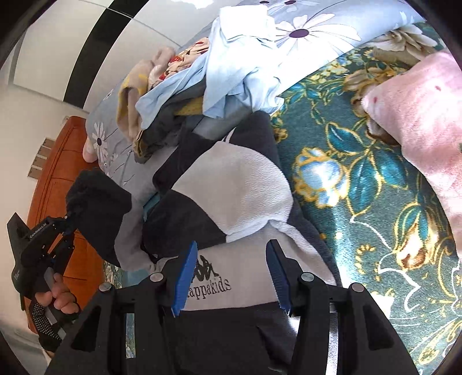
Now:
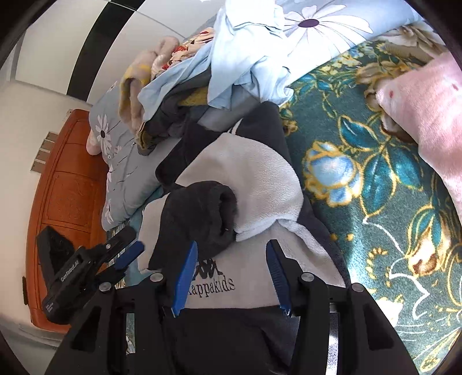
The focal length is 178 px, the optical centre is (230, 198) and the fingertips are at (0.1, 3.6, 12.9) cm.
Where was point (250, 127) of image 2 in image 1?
[242, 135]
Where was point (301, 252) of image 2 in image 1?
[292, 251]
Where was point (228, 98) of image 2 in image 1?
[222, 108]
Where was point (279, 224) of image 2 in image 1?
[271, 225]
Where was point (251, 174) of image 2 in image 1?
[243, 179]
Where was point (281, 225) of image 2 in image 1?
[272, 226]
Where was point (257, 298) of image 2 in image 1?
[252, 296]
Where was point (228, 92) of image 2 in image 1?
[222, 102]
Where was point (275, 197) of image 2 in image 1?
[266, 199]
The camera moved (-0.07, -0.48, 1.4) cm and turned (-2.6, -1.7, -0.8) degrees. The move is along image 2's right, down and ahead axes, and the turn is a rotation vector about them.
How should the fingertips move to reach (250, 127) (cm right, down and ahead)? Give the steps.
Same point in image 1: (242, 135)
Lens distortion: small
Corrected for the turn = (242, 135) rotated by (2.6, 1.7, 0.8) degrees = (249, 126)
Parallax in x = 249 − 250 = -1 px, too small to triangulate
Estimated depth ≈ 23.0 cm
Right of the camera ≈ 2.7 cm
Down from the camera ≈ -9.7 cm
From the fingertips = (right, down, depth) − fingertips = (2.7, -9.7, 23.0) − (0.1, 3.6, 12.9) = (2.6, -13.3, 10.1) cm
Would closing now pinch that exact spot? no
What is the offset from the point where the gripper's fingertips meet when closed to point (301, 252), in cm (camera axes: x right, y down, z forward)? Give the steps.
Same point in image 1: (292, 251)
Lens distortion: small
Corrected for the turn = (292, 251) rotated by (2.6, 1.7, 0.8) degrees = (296, 244)
Parallax in y = 244 − 252 = -8 px, too small to triangulate
Estimated depth ≈ 16.5 cm
Right of the camera ≈ 7.3 cm
Down from the camera ≈ 5.6 cm
From the fingertips = (right, down, depth) − fingertips = (7.3, 5.6, 16.5) − (0.1, 3.6, 12.9) = (7.2, 2.0, 3.6) cm
Would closing now pinch that exact spot? no
